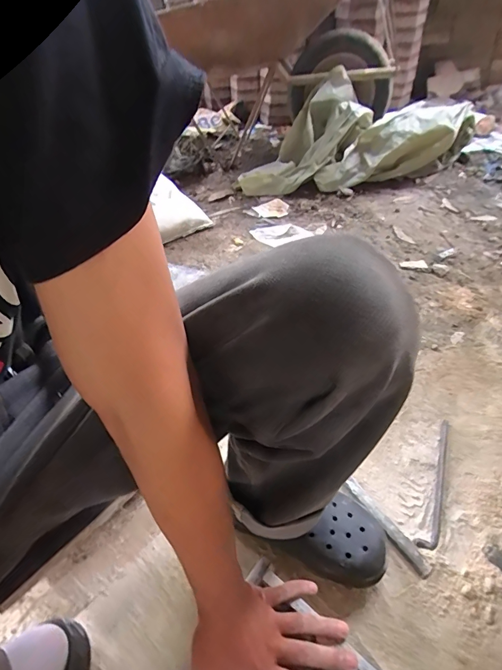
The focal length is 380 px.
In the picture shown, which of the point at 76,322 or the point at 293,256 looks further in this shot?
the point at 293,256

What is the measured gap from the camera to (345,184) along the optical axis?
1405 millimetres

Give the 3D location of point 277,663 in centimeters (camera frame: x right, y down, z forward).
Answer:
(2.6, 32.8, 38.3)

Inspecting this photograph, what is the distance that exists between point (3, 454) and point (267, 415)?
243 millimetres

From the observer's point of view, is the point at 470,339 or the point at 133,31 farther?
the point at 470,339

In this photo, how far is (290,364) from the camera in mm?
225

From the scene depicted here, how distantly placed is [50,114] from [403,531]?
66.8cm

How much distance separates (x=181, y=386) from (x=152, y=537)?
0.496 m

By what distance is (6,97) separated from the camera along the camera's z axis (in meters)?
0.153

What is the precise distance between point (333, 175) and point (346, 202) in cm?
9.7

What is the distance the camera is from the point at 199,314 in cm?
25.4

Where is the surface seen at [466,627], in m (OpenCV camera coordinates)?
(0.284, 0.387, 0.507)

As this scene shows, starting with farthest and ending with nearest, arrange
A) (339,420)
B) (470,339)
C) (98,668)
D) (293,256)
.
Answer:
(470,339)
(98,668)
(339,420)
(293,256)

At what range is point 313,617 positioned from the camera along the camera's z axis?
0.412 meters

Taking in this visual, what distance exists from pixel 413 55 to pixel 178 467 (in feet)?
6.781

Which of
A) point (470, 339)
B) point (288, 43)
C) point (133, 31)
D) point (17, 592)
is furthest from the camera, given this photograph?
point (288, 43)

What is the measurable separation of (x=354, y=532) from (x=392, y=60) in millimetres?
1467

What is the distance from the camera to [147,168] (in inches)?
7.04

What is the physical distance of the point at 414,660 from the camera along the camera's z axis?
0.487 m

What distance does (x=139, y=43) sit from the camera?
0.170 meters

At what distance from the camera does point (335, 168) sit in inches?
49.56

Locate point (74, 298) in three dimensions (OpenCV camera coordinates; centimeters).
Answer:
(-9.1, -1.9, 19.8)
